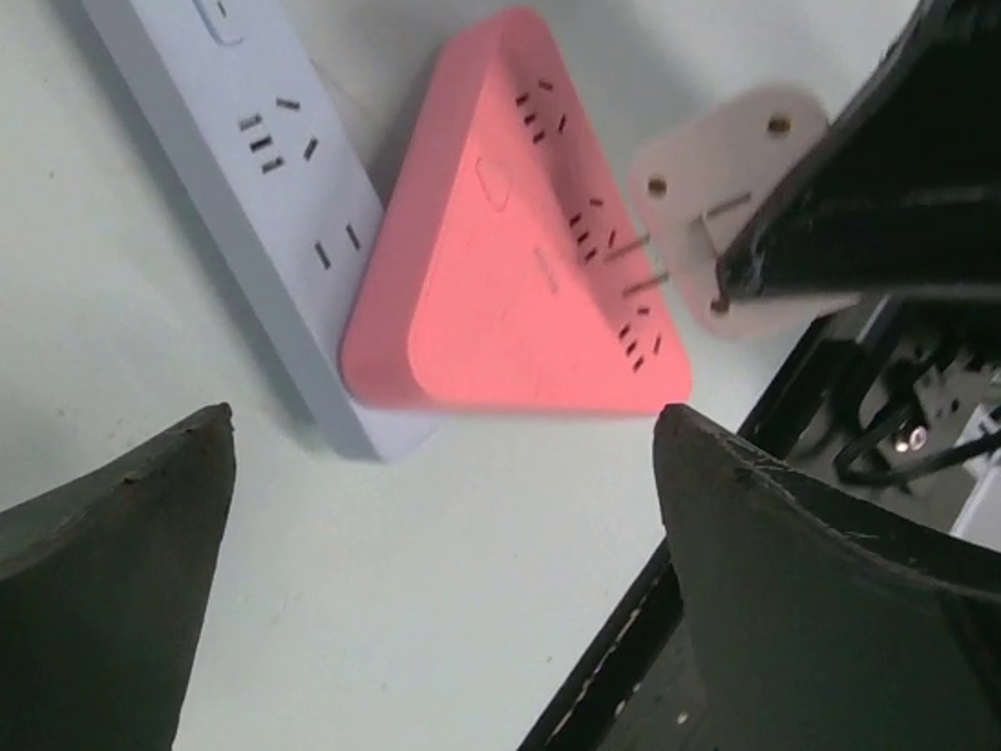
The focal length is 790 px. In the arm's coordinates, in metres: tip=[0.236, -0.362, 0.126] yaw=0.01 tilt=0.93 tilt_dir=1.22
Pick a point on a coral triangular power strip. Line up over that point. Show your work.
Coral triangular power strip: at (514, 249)
Where the gripper would land: (317, 383)
Offset right in the image ≈ 0.055 m
Offset up in the image ≈ 0.038 m
Image right, in the arm's axes = (cos(yaw), sin(yaw)) = (cos(0.01), sin(0.01)) = (1.000, 0.010)
Image up, in the arm's axes = (-sin(yaw), cos(yaw)) = (-0.010, 1.000)
Move = offset right × image right + offset up × image up = 0.055 × (1.000, 0.010) + 0.038 × (-0.010, 1.000) = (0.055, 0.039) m
Target = tip + move = (0.236, -0.362) + (0.055, 0.039) = (0.291, -0.323) m
Length of the move = √(0.055² + 0.039²) = 0.067 m
Lined up before the move (within 0.02 m)? 0.067 ≥ 0.02, so no
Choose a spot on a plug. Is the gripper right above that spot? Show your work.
Plug: at (751, 203)
Where the gripper would land: (317, 383)
Offset right in the image ≈ 0.106 m
Offset up in the image ≈ 0.050 m
Image right, in the arm's axes = (cos(yaw), sin(yaw)) = (cos(0.01), sin(0.01)) = (1.000, 0.010)
Image up, in the arm's axes = (-sin(yaw), cos(yaw)) = (-0.010, 1.000)
Move = offset right × image right + offset up × image up = 0.106 × (1.000, 0.010) + 0.050 × (-0.010, 1.000) = (0.105, 0.051) m
Target = tip + move = (0.236, -0.362) + (0.105, 0.051) = (0.341, -0.311) m
Length of the move = √(0.105² + 0.051²) = 0.117 m
Lined up (within 0.02 m)? 0.117 ≥ 0.02, so no
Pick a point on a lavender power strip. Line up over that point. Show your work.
Lavender power strip: at (240, 123)
Where the gripper would land: (317, 383)
Offset right in the image ≈ -0.022 m
Offset up in the image ≈ 0.072 m
Image right, in the arm's axes = (cos(yaw), sin(yaw)) = (cos(0.01), sin(0.01)) = (1.000, 0.010)
Image up, in the arm's axes = (-sin(yaw), cos(yaw)) = (-0.010, 1.000)
Move = offset right × image right + offset up × image up = -0.022 × (1.000, 0.010) + 0.072 × (-0.010, 1.000) = (-0.023, 0.072) m
Target = tip + move = (0.236, -0.362) + (-0.023, 0.072) = (0.213, -0.290) m
Length of the move = √((-0.023)² + 0.072²) = 0.076 m
Lined up before the move (within 0.02 m)? 0.076 ≥ 0.02, so no
